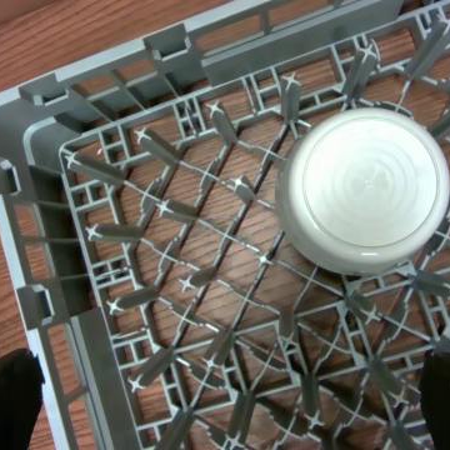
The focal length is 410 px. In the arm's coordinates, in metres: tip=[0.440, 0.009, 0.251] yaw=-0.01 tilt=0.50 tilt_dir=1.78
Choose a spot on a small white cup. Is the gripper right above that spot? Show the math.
Small white cup: at (363, 188)
Where the gripper would land: (267, 282)
Error right in the picture ≈ 0.062 m
Error up in the picture ≈ 0.067 m
Picture right, in the arm's axes = (cos(yaw), sin(yaw)) = (cos(-0.01), sin(-0.01)) = (1.000, -0.010)
Picture up, in the arm's axes = (-sin(yaw), cos(yaw)) = (0.010, 1.000)
Move = error right × picture right + error up × picture up = 0.062 × (1.000, -0.010) + 0.067 × (0.010, 1.000) = (0.063, 0.066) m
New position = tip + move = (0.440, 0.009) + (0.063, 0.066) = (0.503, 0.075) m
Distance to move = √(0.063² + 0.066²) = 0.091 m
Lined up (within 0.02 m)? 0.091 ≥ 0.02, so no
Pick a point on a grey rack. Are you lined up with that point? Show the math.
Grey rack: at (131, 200)
Where the gripper would land: (267, 282)
Error right in the picture ≈ -0.122 m
Error up in the picture ≈ 0.071 m
Picture right, in the arm's axes = (cos(yaw), sin(yaw)) = (cos(-0.01), sin(-0.01)) = (1.000, -0.010)
Picture up, in the arm's axes = (-sin(yaw), cos(yaw)) = (0.010, 1.000)
Move = error right × picture right + error up × picture up = -0.122 × (1.000, -0.010) + 0.071 × (0.010, 1.000) = (-0.121, 0.072) m
New position = tip + move = (0.440, 0.009) + (-0.121, 0.072) = (0.319, 0.081) m
Distance to move = √((-0.121)² + 0.072²) = 0.141 m
Lined up (within 0.02 m)? 0.141 ≥ 0.02, so no
